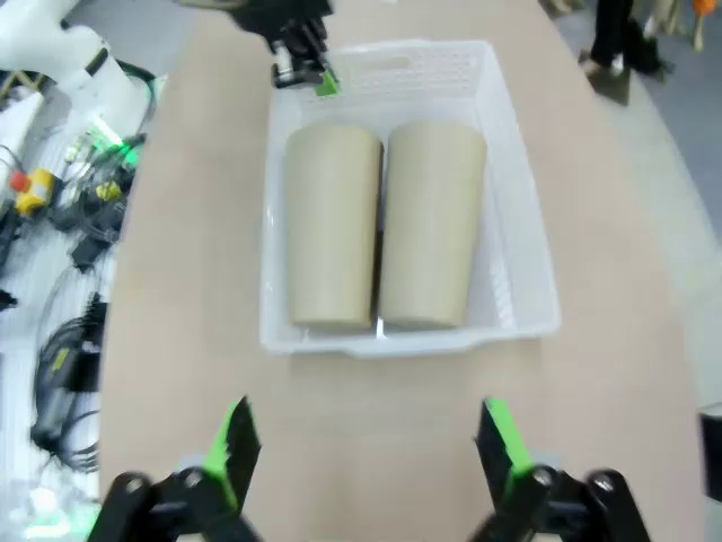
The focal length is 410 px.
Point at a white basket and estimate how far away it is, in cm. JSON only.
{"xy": [397, 84], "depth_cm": 38.8}
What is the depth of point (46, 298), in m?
0.573
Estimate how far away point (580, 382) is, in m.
0.315
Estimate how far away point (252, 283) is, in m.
0.380
